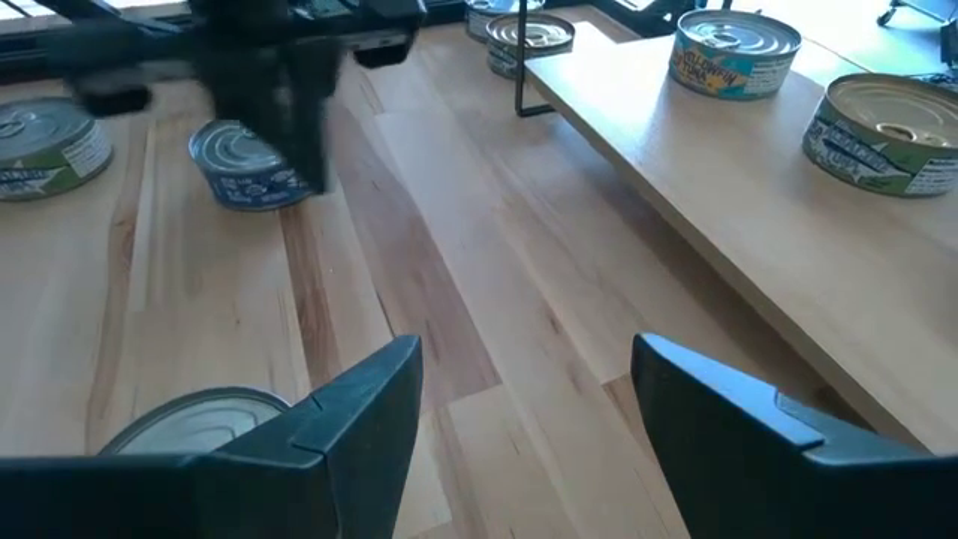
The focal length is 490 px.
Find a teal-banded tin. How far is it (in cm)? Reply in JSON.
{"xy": [737, 47], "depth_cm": 33.2}
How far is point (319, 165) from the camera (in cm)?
25.9
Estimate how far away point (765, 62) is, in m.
0.327
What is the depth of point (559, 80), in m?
0.365
